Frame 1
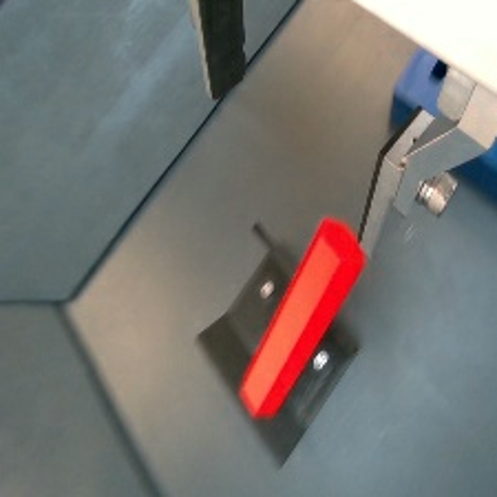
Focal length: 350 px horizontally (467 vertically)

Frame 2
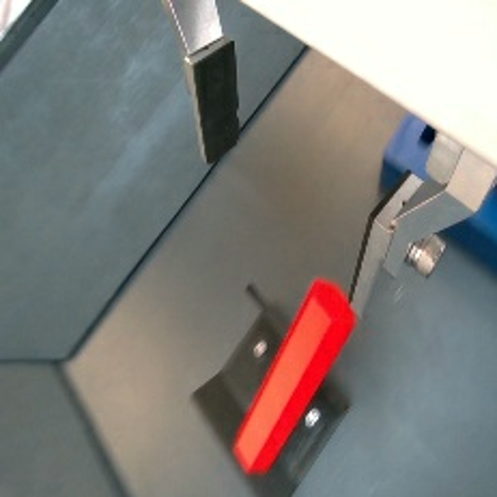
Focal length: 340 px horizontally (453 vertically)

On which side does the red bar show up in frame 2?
right
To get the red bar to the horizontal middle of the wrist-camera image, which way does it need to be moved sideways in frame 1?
left
